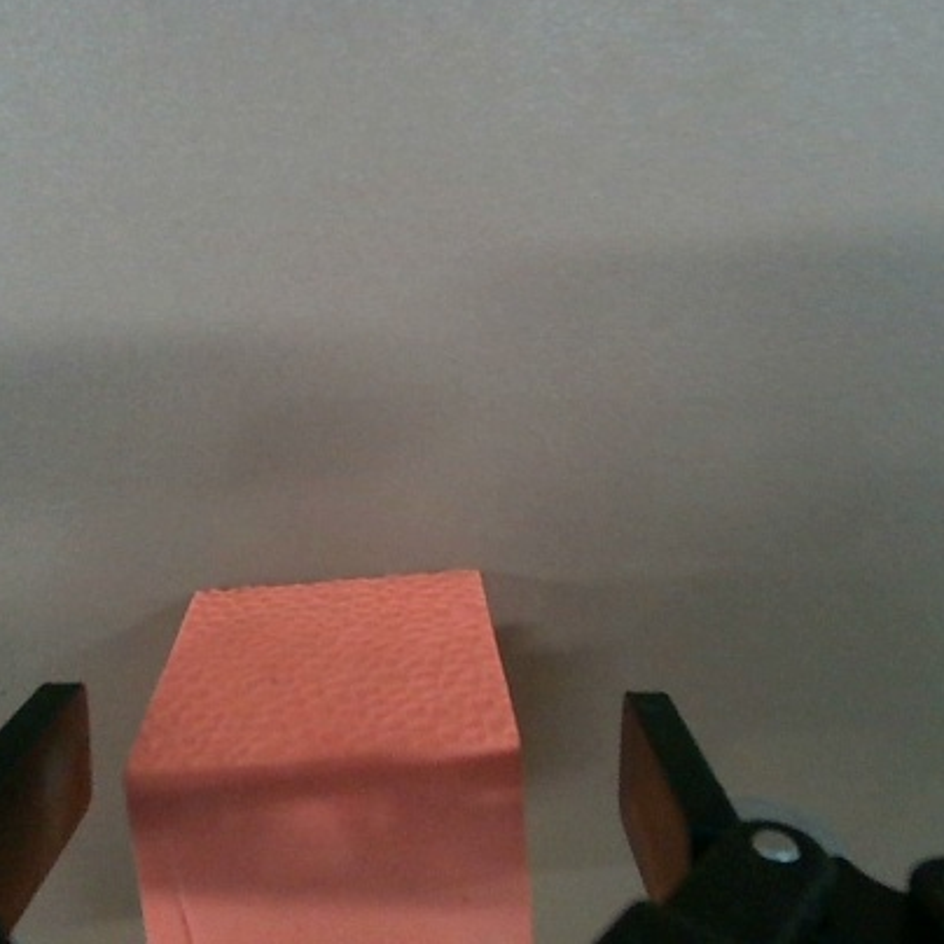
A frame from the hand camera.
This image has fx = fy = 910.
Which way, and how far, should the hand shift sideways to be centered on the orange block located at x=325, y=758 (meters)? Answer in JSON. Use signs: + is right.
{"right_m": -0.002}

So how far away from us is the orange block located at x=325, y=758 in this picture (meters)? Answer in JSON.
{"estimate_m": 0.129}

